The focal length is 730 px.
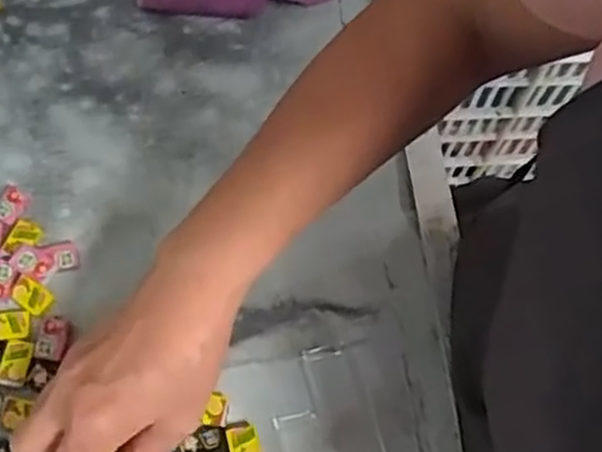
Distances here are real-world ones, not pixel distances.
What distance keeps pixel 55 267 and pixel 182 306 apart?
0.452ft

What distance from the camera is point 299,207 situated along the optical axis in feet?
1.21

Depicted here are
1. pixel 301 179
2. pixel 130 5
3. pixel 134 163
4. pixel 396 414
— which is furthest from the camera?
pixel 130 5

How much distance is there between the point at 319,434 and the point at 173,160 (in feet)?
0.66

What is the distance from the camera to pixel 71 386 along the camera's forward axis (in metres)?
0.35

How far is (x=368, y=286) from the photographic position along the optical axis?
471mm

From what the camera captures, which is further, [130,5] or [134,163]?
[130,5]

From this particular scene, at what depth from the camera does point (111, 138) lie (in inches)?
19.67

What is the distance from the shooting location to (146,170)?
0.50m

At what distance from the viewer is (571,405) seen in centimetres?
29.3

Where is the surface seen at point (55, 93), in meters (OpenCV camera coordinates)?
(-0.182, -0.098, 0.513)

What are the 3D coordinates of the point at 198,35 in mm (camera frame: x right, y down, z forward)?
(-79, -148, 549)

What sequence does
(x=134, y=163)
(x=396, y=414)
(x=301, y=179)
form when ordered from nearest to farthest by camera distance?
(x=301, y=179), (x=396, y=414), (x=134, y=163)

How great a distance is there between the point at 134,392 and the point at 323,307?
0.15 metres

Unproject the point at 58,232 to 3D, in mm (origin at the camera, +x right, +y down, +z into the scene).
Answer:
(-160, 5, 465)

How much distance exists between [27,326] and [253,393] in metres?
0.14

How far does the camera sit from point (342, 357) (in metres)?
0.45

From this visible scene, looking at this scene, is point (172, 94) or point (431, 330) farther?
point (172, 94)

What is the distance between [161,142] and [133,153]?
2.2 centimetres

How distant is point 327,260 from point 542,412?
0.19 metres

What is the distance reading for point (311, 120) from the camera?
1.199 ft

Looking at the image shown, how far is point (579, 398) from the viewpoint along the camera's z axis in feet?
0.95

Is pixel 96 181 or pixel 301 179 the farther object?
pixel 96 181
